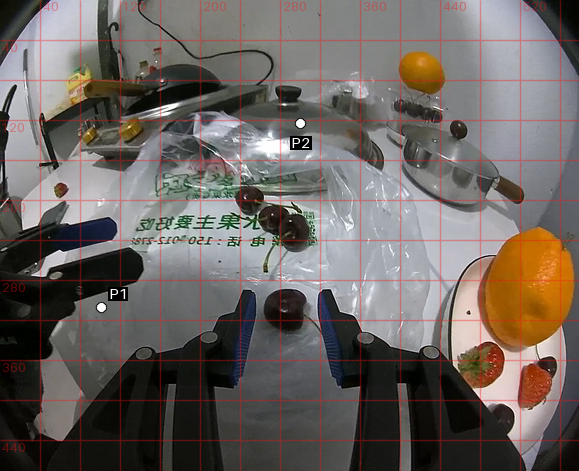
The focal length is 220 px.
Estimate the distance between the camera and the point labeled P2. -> 11.0 inches
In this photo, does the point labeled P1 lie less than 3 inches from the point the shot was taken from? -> No
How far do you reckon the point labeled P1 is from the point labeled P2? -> 12.5 inches
